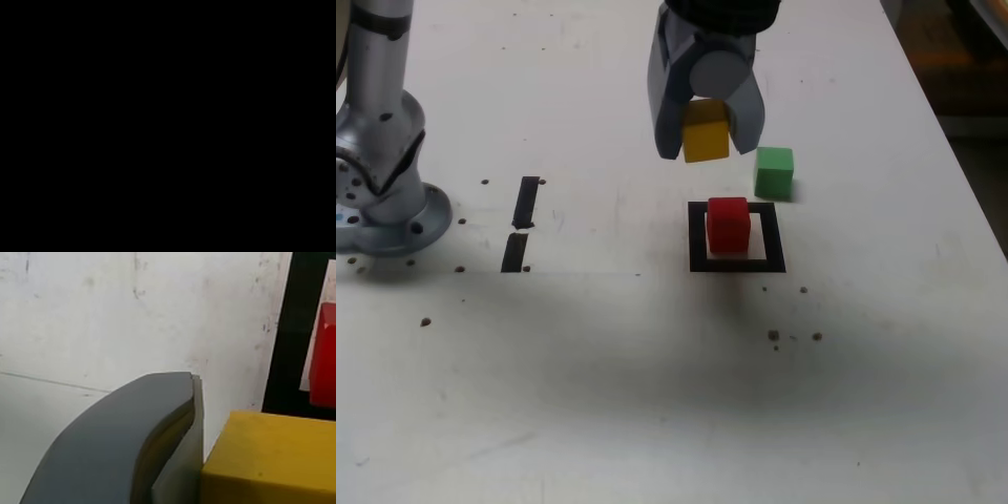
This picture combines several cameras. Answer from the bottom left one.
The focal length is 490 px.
Q: Estimate the camera's range to the surface at 263,393. (Unit: cm)
A: 27 centimeters.
Q: What's the depth of the surface at 50,257 in this frame? (Unit: cm)
A: 27 centimeters.
Q: Guess how far the surface at 117,336 is from the lens. (Unit: cm)
A: 28 centimeters.
Q: What distance is the surface at 11,438 from the camera at? (Unit: cm)
A: 32 centimeters.
Q: Report the point-to-point distance between the surface at 165,336 and the surface at 263,393. (Unit: cm)
A: 6 centimeters.
Q: How far would I have to move to get from the surface at 74,263 to the surface at 311,267 in a straight line? (Unit: cm)
A: 12 centimeters.
